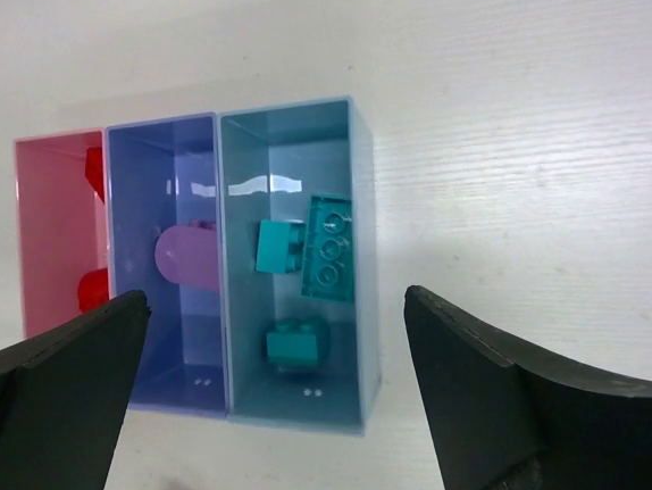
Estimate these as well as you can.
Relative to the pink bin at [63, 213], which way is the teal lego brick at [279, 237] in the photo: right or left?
Right

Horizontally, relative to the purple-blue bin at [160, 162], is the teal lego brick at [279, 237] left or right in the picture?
Right

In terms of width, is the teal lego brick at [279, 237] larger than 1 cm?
Yes

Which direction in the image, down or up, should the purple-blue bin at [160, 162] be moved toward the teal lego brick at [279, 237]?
Down

